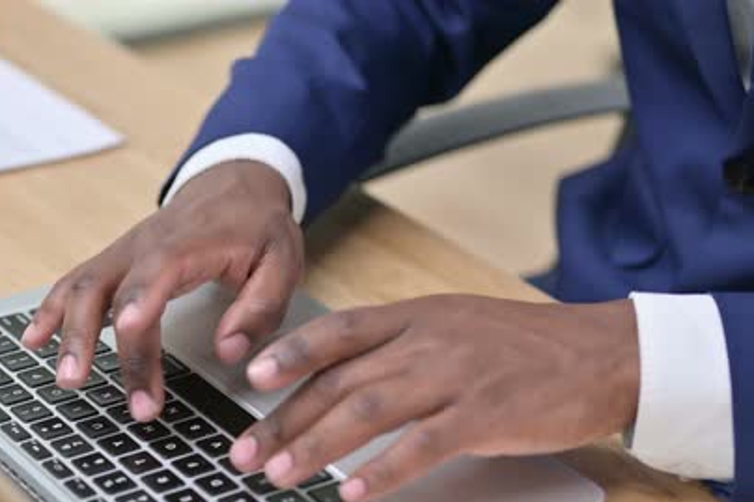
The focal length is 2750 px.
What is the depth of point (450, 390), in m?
1.260
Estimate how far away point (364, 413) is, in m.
1.248
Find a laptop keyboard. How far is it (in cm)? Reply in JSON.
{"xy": [153, 463], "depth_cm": 127.8}
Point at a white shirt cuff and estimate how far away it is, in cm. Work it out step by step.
Pixel: (684, 389)
Edge pixels: (674, 295), (695, 478)
Apparent size = √((695 − 674)² + (478 − 295)²) = 184 px
Physical size ≈ 8.7 cm
Depth = focal length × physical size ÷ apparent size = 2750 × 8.7 ÷ 184 = 130.0 cm
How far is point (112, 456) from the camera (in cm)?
128.4
